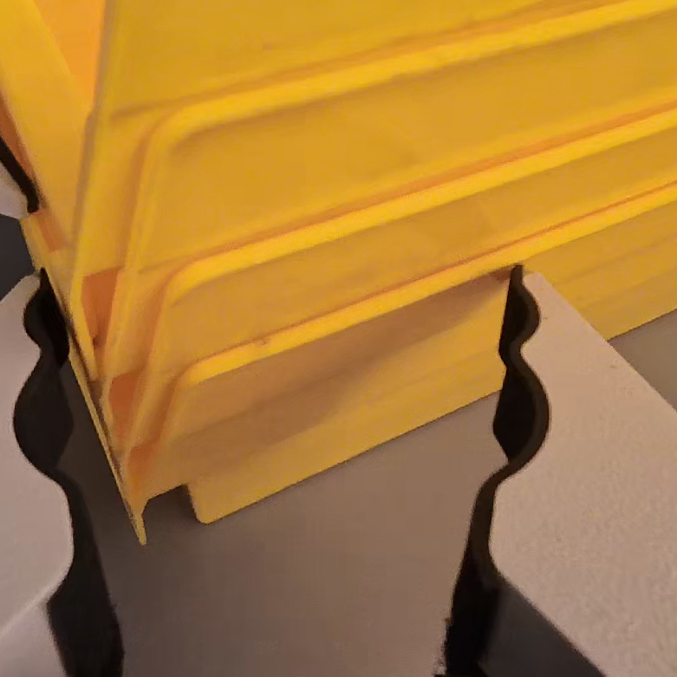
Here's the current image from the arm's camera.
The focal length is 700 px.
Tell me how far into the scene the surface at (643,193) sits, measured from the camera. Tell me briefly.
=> 5.9 in from the camera.
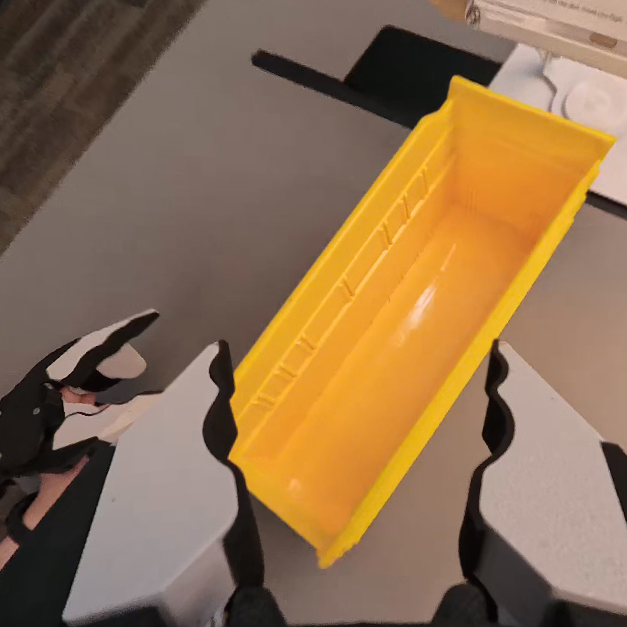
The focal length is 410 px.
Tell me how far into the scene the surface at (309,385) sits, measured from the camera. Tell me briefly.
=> 12.1 in from the camera.
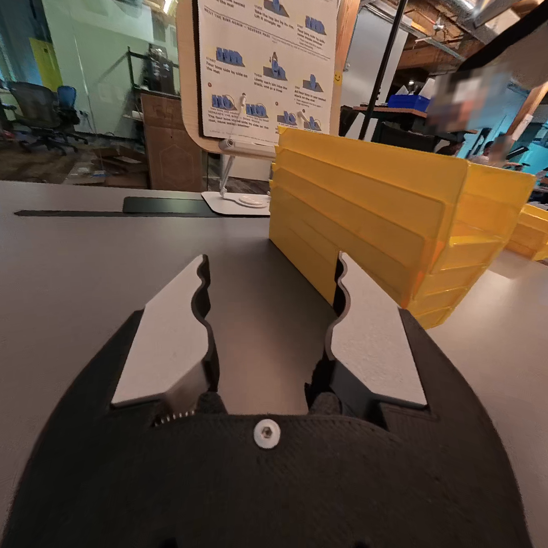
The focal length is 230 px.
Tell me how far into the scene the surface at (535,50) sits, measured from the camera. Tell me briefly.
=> 8.1 in from the camera.
